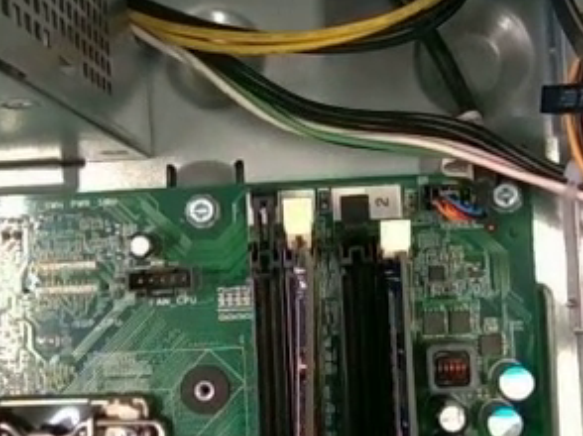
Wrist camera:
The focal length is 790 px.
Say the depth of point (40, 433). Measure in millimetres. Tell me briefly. Close to 185mm.
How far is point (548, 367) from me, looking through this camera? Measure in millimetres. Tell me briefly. I'd estimate 192mm.
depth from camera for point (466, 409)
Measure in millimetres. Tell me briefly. 179mm from the camera.
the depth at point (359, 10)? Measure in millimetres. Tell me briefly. It's 202mm away.
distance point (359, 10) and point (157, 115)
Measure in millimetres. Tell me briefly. Close to 58mm.
